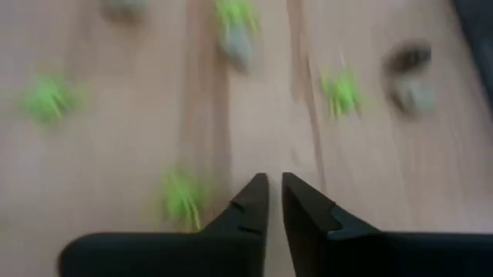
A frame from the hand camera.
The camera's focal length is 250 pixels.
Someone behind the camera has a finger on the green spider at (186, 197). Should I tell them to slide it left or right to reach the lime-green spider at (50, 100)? Left
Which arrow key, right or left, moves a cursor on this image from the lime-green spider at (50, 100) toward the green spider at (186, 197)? Right
